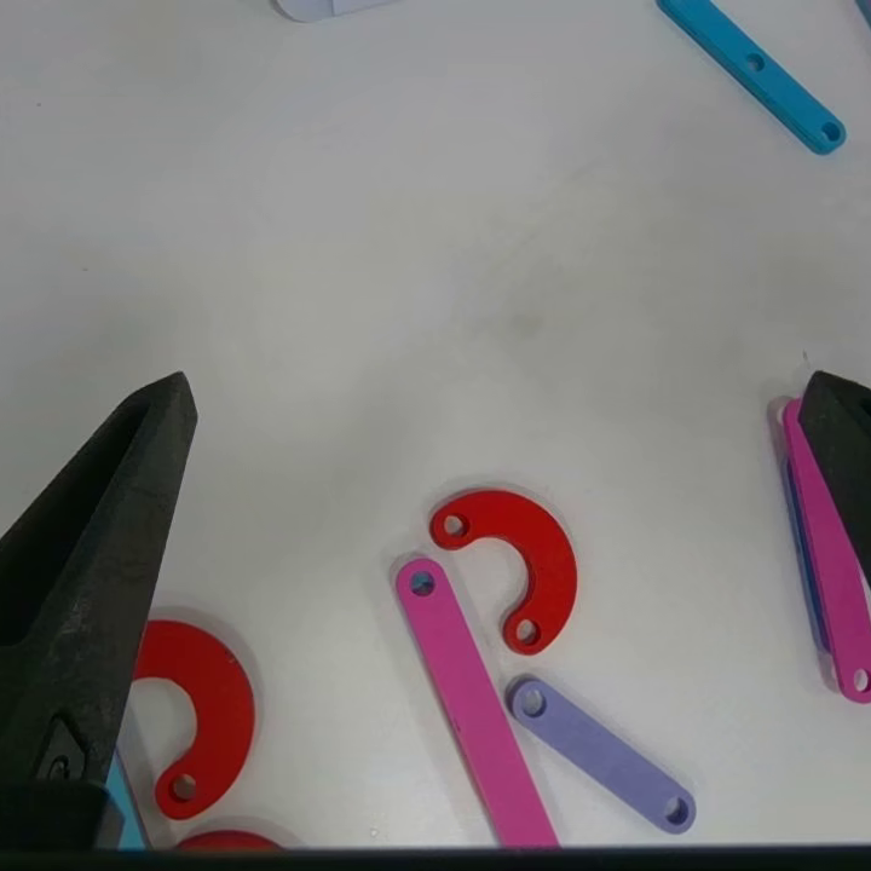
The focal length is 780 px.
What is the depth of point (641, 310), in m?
0.350
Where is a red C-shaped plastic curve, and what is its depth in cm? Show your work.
Pixel: (186, 657)
Edge pixels: (182, 623), (213, 802)
Size in pixels = sqrt((213 - 182)^2 + (802 - 623)^2) = 182 px
True size: about 6.3 cm
Distance from the camera = focal length * true size / size in pixels = 780 * 6.3 / 182 = 27.0 cm
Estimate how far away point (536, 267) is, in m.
0.345
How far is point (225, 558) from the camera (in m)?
0.297
